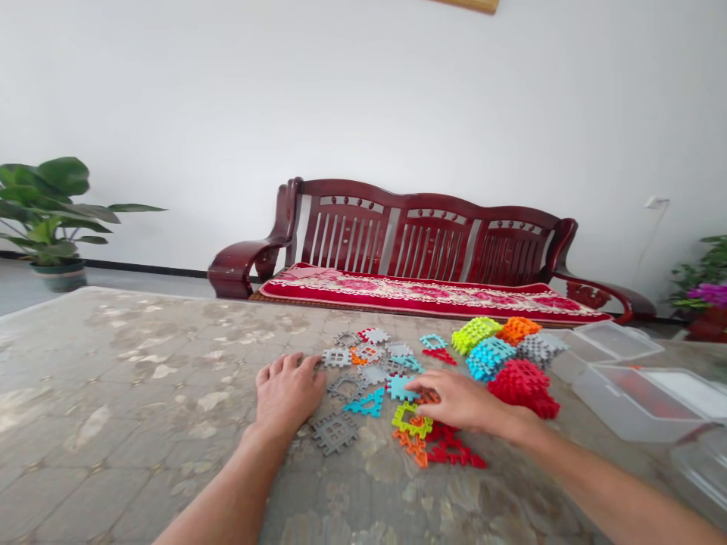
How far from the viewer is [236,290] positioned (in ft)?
2.987

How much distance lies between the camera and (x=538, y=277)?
1.429 meters

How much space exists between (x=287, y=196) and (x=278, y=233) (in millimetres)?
259

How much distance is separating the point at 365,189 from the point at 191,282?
5.140 feet

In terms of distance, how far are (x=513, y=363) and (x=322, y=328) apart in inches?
15.40

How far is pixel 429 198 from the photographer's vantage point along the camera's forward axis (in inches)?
51.73

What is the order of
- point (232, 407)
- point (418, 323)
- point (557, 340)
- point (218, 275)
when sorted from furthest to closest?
point (218, 275) → point (418, 323) → point (557, 340) → point (232, 407)

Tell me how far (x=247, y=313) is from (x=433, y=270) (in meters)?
1.082

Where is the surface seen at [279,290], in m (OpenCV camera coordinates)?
(-0.319, 0.094, 0.967)

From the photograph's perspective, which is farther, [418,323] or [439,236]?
[439,236]

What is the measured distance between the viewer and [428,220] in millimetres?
1350

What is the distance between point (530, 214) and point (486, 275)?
55.8 cm

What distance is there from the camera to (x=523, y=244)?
139.9 cm

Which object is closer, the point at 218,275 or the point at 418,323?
the point at 418,323

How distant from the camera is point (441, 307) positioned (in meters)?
0.958

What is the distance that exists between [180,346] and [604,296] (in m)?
1.665

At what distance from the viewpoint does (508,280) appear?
145.9cm

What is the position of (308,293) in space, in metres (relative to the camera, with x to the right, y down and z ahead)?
(-0.212, 0.109, 0.970)

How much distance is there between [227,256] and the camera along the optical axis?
0.913 m

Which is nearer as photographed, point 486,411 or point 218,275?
point 486,411

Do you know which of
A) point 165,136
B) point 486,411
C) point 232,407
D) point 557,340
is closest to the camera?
point 486,411

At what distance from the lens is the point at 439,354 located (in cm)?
50.1

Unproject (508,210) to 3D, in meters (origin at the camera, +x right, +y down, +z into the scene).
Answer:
(0.878, -0.501, 1.345)
